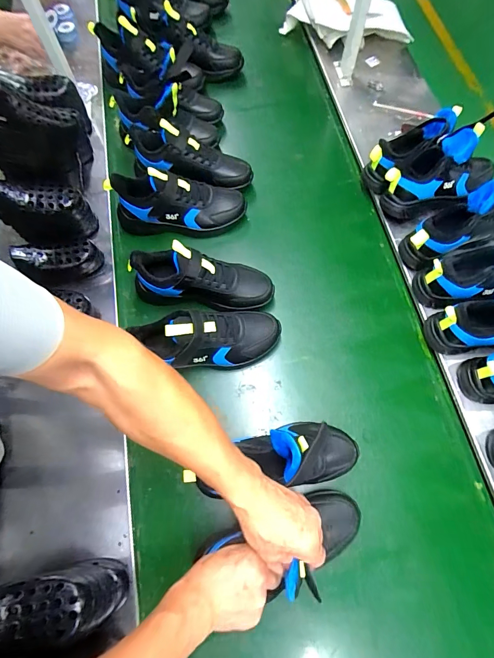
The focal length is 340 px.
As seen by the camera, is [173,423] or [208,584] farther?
[208,584]

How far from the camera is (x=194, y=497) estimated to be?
0.56m

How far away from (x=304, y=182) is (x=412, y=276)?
0.34 metres

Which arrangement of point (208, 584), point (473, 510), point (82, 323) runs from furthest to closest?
point (473, 510), point (208, 584), point (82, 323)

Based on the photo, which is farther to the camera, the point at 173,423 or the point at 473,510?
the point at 473,510

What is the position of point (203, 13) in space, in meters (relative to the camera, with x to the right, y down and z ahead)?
(-0.124, -0.888, 0.947)

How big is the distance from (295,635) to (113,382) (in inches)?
19.33

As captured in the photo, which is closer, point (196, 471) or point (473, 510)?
point (196, 471)

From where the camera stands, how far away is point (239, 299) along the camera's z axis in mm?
641

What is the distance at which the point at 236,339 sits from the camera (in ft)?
1.93

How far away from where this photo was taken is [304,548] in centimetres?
36.7

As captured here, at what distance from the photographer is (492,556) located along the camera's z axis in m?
0.51

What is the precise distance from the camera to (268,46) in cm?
99.6

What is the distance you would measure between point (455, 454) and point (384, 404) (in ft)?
0.45

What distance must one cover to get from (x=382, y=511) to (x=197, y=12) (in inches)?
53.39

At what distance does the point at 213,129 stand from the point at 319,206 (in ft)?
1.05

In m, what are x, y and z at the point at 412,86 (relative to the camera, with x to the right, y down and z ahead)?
(0.388, -0.571, 0.791)

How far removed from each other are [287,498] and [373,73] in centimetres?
98.4

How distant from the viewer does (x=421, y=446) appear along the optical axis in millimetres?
578

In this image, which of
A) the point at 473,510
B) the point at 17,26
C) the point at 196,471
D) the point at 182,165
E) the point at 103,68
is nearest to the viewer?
the point at 196,471

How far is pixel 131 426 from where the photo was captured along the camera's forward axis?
31.9 cm

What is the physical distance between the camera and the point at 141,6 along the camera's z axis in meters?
0.98

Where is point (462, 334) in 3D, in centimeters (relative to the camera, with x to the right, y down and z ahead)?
(35.5, 0.9, 55.4)
